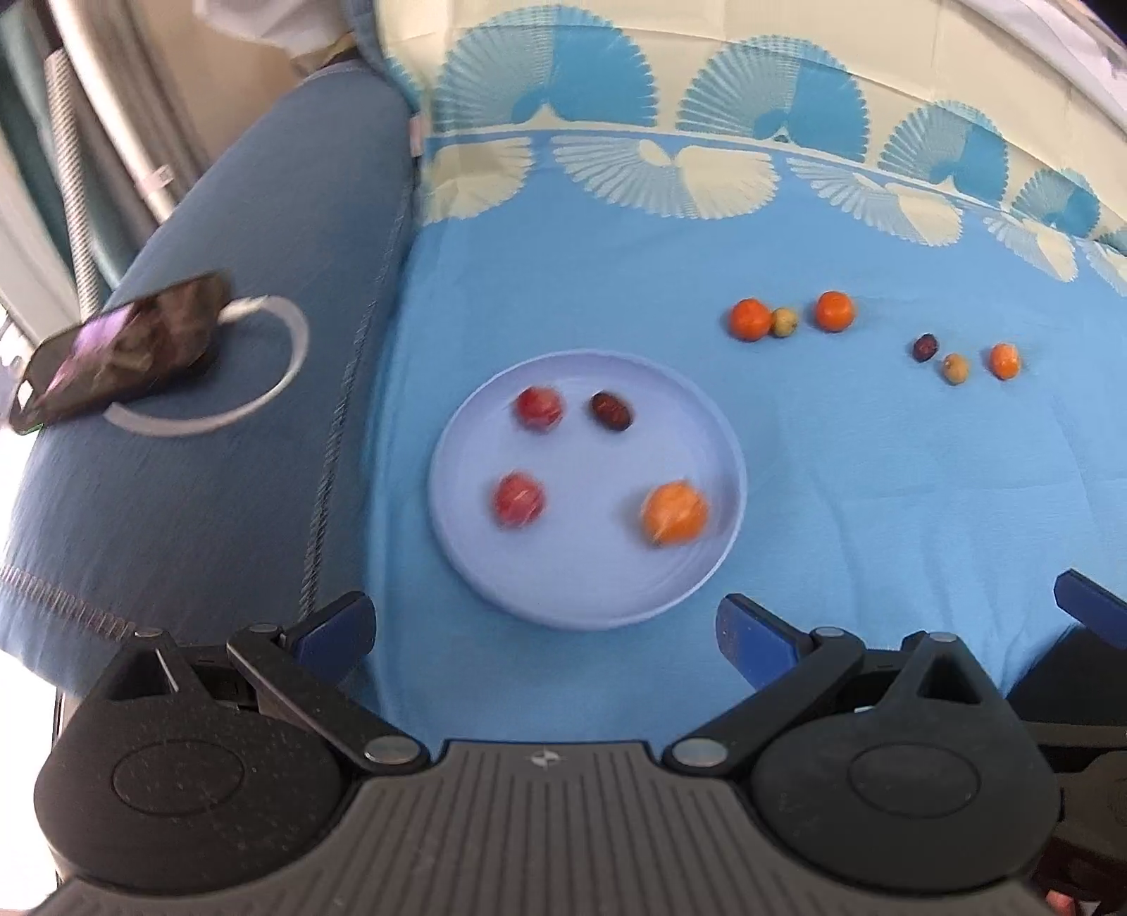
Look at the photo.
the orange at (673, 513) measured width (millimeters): 43
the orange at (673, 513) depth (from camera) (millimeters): 306
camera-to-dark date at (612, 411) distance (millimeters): 363
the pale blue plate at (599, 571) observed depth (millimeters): 320
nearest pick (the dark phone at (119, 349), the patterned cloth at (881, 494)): dark phone
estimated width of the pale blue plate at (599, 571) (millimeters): 204
